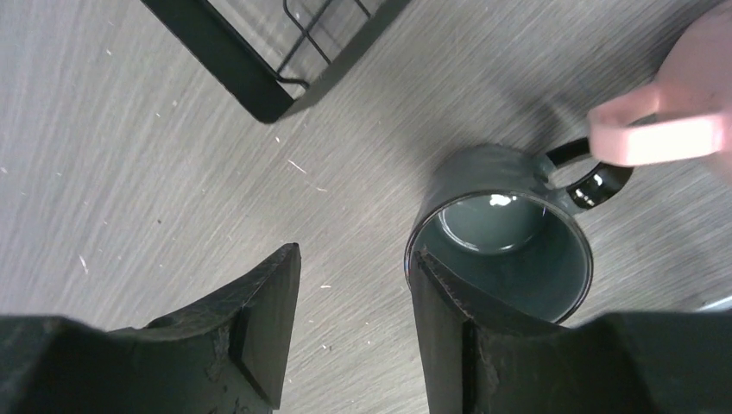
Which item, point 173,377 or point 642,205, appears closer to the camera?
point 173,377

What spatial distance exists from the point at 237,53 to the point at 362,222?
0.148 meters

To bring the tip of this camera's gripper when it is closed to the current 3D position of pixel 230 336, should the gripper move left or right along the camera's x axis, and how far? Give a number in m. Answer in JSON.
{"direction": "left", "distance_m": 0.022}

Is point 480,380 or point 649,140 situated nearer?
point 480,380

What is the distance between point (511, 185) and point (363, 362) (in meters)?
0.260

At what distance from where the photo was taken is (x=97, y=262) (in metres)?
0.411

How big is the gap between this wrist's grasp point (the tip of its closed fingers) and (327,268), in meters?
0.182

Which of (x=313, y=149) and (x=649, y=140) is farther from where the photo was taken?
(x=313, y=149)

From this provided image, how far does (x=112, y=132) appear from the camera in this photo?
12.77 inches

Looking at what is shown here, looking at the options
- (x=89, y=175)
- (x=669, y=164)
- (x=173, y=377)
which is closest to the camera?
(x=173, y=377)

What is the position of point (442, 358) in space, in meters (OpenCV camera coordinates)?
(0.020, 0.036, 0.092)

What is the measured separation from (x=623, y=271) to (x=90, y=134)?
0.447m

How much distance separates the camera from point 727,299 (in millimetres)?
246

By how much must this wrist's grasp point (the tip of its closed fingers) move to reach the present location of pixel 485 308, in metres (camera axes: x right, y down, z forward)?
(0.032, 0.004, -0.063)

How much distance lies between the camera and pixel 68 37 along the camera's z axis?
294 millimetres

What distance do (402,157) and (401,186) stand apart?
2.2 cm

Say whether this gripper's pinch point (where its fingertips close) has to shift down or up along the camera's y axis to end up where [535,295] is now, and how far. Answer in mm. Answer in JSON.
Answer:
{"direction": "down", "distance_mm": 30}

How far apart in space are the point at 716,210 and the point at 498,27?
174mm

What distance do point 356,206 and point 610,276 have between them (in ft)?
0.620

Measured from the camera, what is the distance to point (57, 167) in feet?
1.188

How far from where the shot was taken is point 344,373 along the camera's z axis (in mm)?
382

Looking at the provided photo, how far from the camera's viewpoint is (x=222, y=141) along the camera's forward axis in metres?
0.298

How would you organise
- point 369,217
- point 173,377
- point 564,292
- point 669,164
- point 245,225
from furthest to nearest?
1. point 245,225
2. point 369,217
3. point 669,164
4. point 564,292
5. point 173,377

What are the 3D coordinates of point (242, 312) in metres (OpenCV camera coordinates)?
(-0.026, 0.023, 0.083)

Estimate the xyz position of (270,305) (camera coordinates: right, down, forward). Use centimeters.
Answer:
(-2.4, 2.5, 10.0)

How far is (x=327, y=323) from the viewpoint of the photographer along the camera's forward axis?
1.170 feet

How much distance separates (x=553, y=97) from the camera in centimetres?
22.2
